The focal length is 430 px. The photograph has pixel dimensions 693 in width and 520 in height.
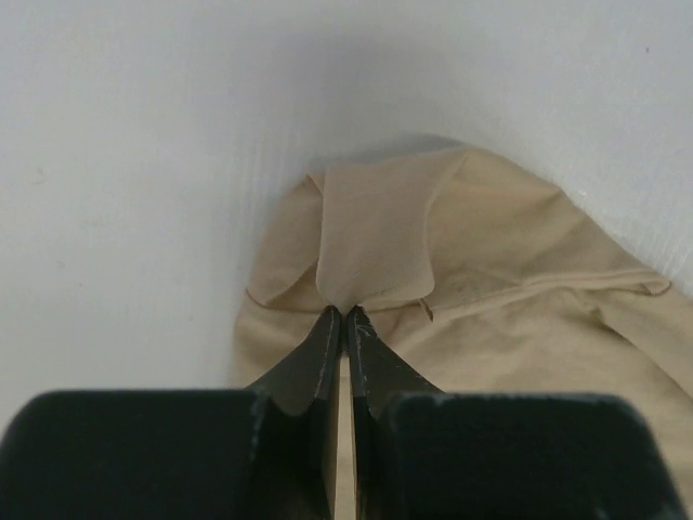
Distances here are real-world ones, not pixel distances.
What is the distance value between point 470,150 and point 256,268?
108mm

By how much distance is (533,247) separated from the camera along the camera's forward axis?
7.17 inches

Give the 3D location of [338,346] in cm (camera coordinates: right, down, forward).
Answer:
(-0.1, 1.9, 10.7)

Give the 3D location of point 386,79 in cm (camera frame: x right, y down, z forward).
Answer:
(1.8, -7.9, 17.6)

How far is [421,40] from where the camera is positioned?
170 millimetres

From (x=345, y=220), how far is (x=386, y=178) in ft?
0.07

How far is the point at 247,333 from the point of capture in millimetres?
203

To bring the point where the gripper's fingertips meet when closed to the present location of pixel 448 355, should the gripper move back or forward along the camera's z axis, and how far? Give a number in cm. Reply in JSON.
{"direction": "forward", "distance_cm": 4.7}

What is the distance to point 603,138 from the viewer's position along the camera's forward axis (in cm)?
16.9

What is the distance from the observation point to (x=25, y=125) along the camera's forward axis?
203 millimetres

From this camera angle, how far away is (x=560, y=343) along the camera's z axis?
0.628 feet

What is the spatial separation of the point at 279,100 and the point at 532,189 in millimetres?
114

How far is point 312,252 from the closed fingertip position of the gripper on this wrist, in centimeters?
4.8

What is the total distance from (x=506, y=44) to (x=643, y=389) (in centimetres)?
16.4

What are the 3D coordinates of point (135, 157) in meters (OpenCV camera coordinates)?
(-0.098, -0.053, 0.200)

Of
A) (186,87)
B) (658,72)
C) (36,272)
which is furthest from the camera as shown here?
(36,272)

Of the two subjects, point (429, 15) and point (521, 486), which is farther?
point (429, 15)

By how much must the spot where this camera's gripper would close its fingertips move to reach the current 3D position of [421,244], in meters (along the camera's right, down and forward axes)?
(0.030, -0.026, 0.005)

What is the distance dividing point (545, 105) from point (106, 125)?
195mm

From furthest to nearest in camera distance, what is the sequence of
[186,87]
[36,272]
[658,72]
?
[36,272]
[186,87]
[658,72]

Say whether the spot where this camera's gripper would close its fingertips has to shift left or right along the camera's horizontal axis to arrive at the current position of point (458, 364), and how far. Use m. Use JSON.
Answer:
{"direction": "right", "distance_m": 0.055}

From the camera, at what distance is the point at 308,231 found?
0.19m

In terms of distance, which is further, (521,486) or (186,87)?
(186,87)

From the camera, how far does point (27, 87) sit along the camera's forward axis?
19.9cm

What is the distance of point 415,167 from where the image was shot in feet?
0.52

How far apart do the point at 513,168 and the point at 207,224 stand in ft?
0.46

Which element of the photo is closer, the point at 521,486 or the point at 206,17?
the point at 521,486
